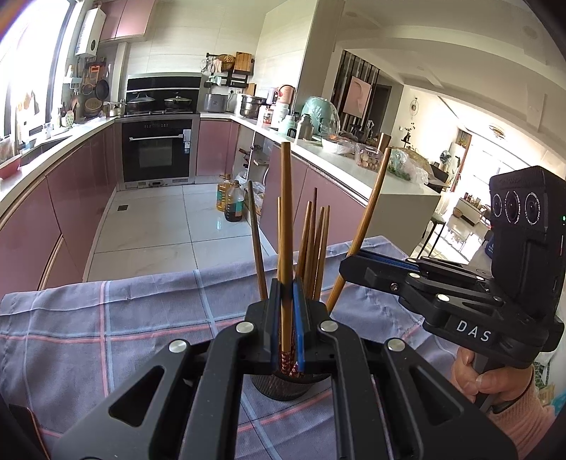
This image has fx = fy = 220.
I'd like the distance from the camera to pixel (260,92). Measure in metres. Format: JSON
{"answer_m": 2.09}
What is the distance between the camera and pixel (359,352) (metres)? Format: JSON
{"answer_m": 0.06}
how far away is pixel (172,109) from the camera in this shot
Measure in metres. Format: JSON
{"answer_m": 1.78}
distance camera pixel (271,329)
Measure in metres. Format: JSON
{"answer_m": 0.08}
